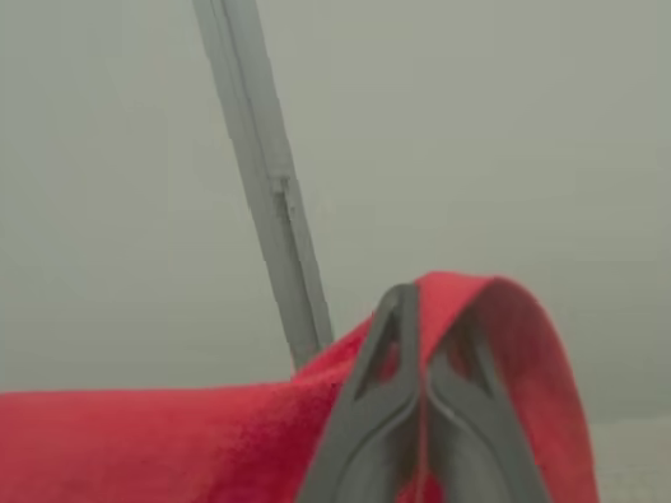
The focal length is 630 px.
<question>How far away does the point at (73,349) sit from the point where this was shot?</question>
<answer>Somewhere near 78.8 cm.</answer>
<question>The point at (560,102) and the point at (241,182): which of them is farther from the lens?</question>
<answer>I'd go with the point at (241,182).</answer>
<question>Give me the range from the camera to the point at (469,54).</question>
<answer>57.4 cm.</answer>
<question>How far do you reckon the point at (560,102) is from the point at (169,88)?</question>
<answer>Roughly 39.1 cm.</answer>
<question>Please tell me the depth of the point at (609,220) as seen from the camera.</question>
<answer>It's about 59.2 cm away.</answer>
